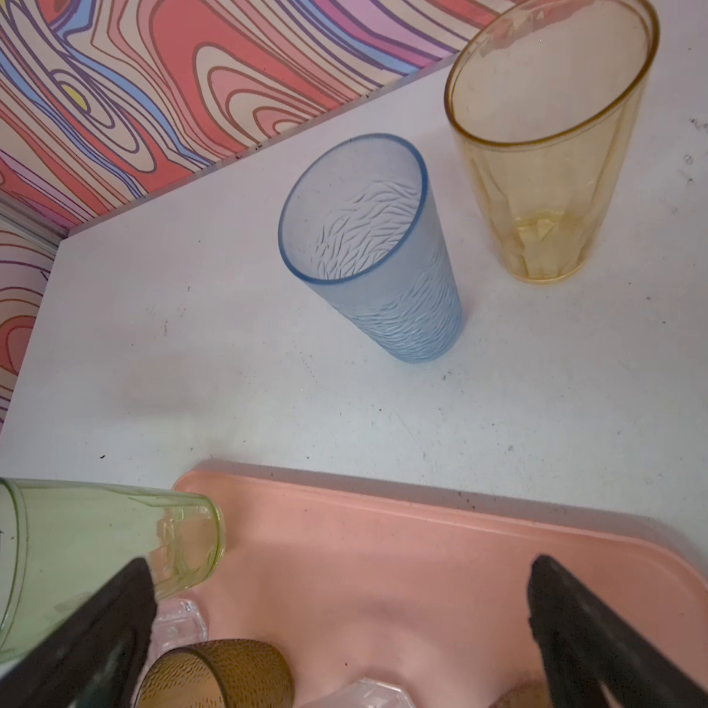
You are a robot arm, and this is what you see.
Input: After spinning the image half a turn, is the amber tumbler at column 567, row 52 on the right-hand side?
Output: No.
Input: Turning the photo upside down by flipping it top to bottom, on which side would the amber tumbler appear, right or left?
Output: Right.
